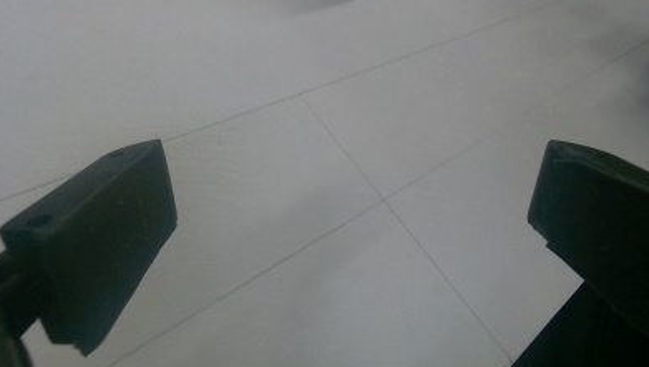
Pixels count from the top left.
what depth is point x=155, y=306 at 0.161 m.
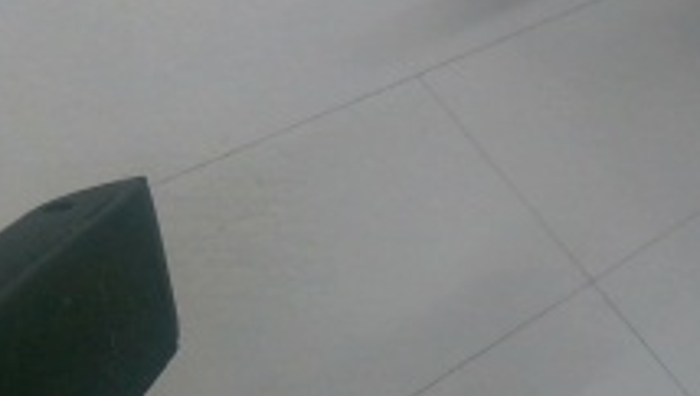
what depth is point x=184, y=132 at 0.232 m.
